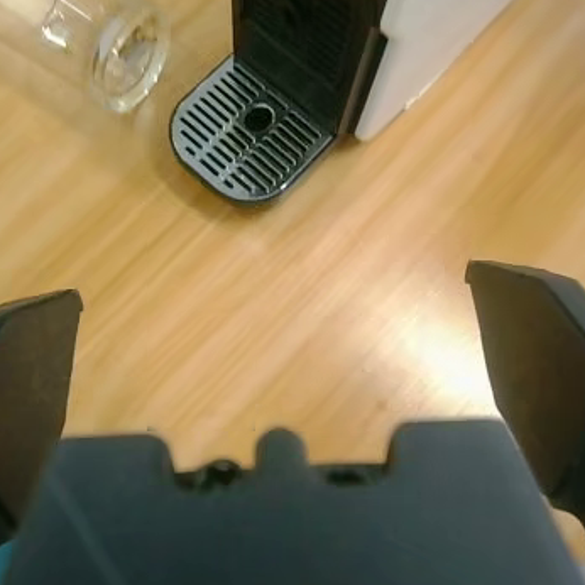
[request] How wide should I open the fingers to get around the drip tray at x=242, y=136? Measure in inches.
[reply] 3.2 inches or so.
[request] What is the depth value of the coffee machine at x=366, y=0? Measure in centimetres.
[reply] Roughly 21.2 centimetres.
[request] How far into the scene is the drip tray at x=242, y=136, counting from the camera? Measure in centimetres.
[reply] Estimated at 30.0 centimetres.
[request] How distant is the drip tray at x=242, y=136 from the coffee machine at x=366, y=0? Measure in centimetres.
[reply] I'd say 10.8 centimetres.
